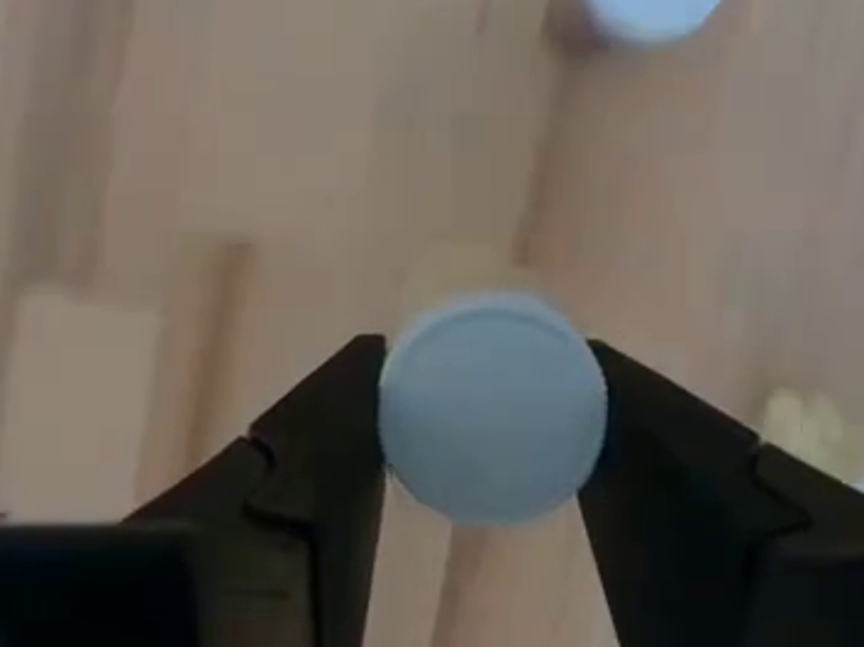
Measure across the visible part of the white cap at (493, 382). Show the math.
Actual size: about 2.6 cm
Opposite edges: (493, 294), (493, 521)
Size in pixels = 521 - 294 = 227 px
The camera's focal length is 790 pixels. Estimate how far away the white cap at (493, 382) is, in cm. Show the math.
Distance from the camera = focal length * actual size / size in pixels = 790 * 2.6 / 227 = 9.0 cm
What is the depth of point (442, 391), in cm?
9.0
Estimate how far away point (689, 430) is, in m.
0.077
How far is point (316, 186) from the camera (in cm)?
20.8
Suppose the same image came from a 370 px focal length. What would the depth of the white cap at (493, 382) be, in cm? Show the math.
Distance from the camera = focal length * actual size / size in pixels = 370 * 2.6 / 227 = 4.2 cm
